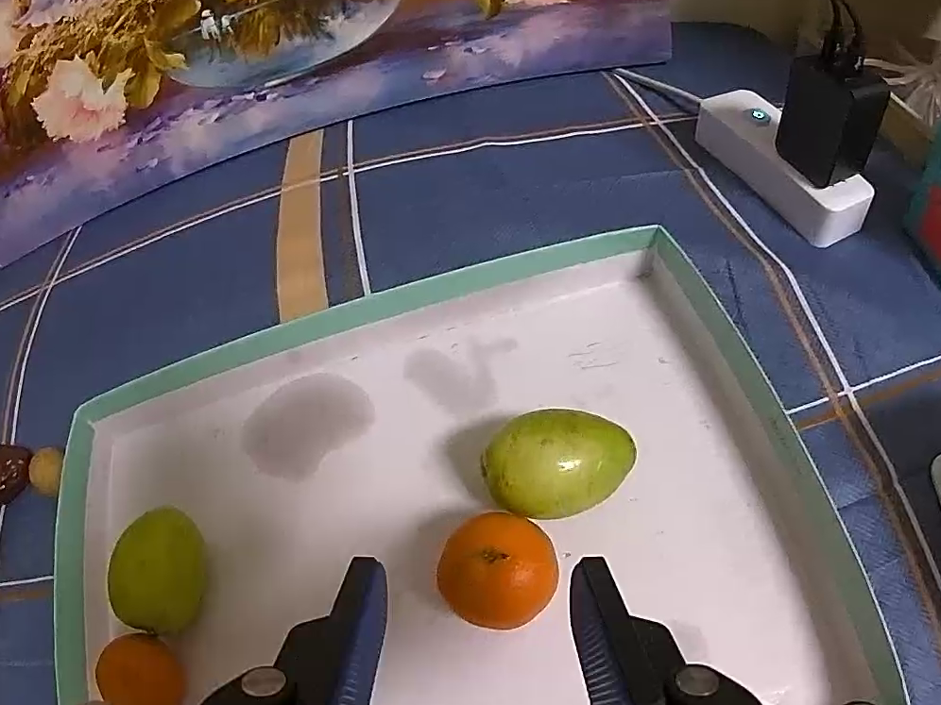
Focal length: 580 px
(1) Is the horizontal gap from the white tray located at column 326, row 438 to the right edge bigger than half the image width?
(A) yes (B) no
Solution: A
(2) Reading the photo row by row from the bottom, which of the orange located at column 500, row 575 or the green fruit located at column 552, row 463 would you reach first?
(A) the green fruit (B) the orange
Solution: B
